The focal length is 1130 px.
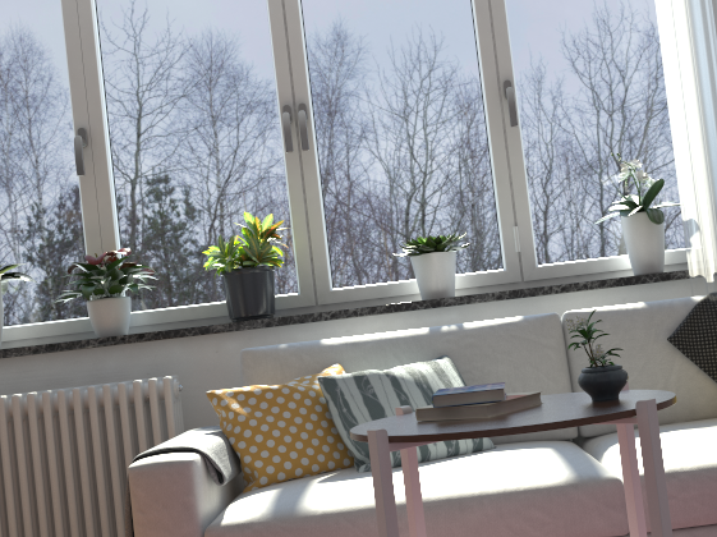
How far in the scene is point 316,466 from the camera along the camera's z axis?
3.22 meters

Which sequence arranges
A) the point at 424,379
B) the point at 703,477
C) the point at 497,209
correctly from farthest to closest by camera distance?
1. the point at 497,209
2. the point at 424,379
3. the point at 703,477

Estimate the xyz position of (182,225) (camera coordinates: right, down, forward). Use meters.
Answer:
(-0.65, -0.16, 4.24)

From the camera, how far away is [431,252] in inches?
156

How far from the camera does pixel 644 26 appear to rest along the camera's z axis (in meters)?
4.20

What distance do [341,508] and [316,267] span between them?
4.91 ft

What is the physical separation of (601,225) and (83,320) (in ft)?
6.34

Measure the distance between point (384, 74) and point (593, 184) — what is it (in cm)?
88

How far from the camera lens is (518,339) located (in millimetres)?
3559

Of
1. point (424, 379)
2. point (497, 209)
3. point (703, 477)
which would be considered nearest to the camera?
point (703, 477)

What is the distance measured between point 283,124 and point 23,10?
109cm

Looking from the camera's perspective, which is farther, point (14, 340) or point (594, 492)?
point (14, 340)

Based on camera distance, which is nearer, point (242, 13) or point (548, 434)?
point (548, 434)

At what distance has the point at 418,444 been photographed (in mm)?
1985

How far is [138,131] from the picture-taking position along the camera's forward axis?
14.0 feet

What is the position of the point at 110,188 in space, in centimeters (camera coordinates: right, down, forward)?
(-91, -29, 423)

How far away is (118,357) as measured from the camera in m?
3.98

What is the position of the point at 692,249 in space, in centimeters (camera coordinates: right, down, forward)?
(115, -6, 384)

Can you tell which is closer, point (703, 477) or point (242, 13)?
point (703, 477)

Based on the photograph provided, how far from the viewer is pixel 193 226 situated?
13.9 feet

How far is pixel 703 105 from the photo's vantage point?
3829 millimetres

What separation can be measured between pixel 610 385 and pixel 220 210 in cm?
241

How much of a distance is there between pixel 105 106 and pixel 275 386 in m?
1.50
